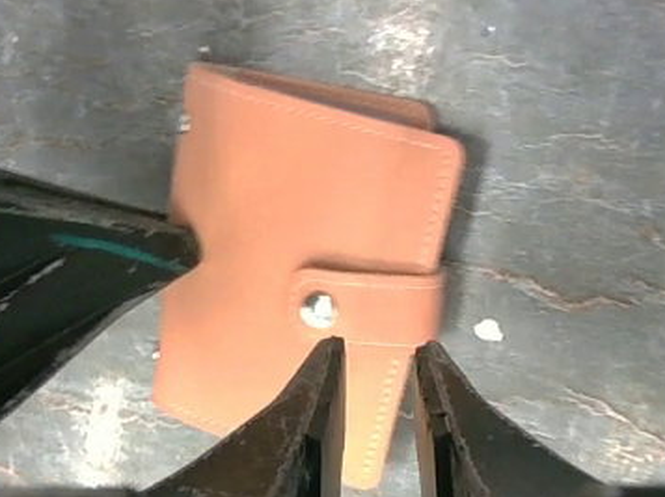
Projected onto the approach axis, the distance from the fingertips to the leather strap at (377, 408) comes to 0.7 inches.
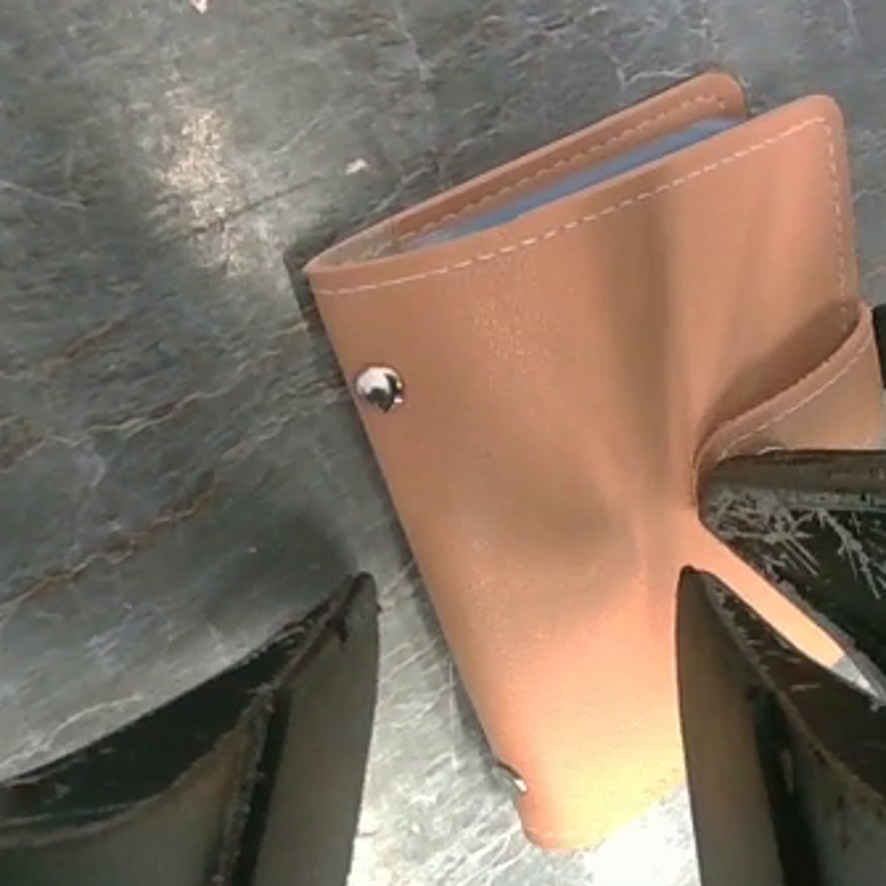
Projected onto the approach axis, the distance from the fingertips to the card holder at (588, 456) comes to 0.6 inches.
